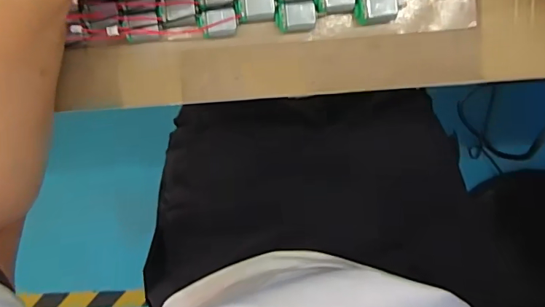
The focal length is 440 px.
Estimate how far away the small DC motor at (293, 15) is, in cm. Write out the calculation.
Edge pixels: (275, 17), (316, 17)
Real size ≈ 2.8 cm
Size in the image = 316 − 275 = 41 px
Distance = focal length × real size / size in the image = 440 × 2.8 / 41 = 30.0 cm
